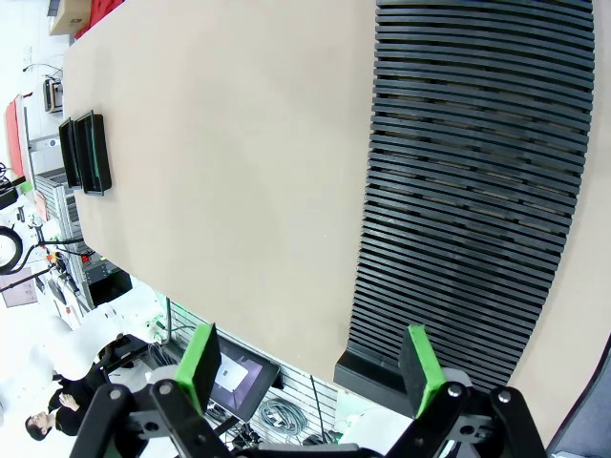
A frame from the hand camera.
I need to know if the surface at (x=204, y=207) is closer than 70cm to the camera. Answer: Yep
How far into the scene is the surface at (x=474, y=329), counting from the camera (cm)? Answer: 27.6cm
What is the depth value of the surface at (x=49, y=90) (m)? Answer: 2.325m
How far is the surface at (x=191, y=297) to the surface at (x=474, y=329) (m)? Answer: 0.477m
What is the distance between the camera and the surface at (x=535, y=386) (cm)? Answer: 26.6cm
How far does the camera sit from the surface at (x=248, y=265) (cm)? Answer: 46.5cm
